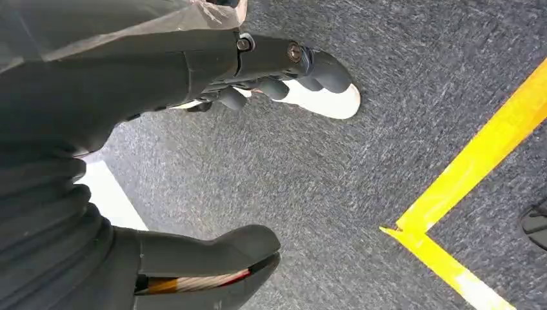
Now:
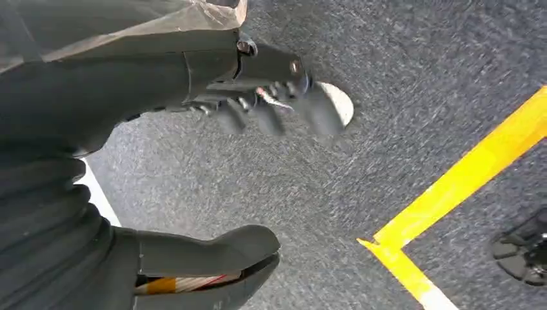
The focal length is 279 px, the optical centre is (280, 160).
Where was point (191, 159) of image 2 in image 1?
[210, 166]
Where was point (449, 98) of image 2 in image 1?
[456, 72]
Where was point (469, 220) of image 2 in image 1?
[494, 196]
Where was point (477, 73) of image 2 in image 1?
[483, 42]
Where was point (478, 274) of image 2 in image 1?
[511, 252]
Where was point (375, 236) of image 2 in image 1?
[397, 223]
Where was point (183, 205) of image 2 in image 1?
[207, 212]
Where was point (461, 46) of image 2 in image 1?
[463, 17]
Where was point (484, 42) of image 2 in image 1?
[486, 9]
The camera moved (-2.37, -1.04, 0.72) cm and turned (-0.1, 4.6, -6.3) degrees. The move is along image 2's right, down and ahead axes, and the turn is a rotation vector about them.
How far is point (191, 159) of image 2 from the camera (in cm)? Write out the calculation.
Same point in image 1: (210, 166)
Lens distortion: small
With the camera's turn undone = (210, 166) rotated by (0.1, -4.6, 6.3) degrees = (185, 156)
Shift in x = 185 - 191 = -6 px, too small to triangulate
Estimated depth: about 104.8 cm
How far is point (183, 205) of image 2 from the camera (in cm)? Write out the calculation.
Same point in image 1: (207, 212)
Lens distortion: small
With the camera's turn undone = (207, 212) rotated by (0.1, -4.6, 6.3) degrees = (177, 203)
Shift in x = 177 - 183 = -6 px, too small to triangulate
Estimated depth: about 112.8 cm
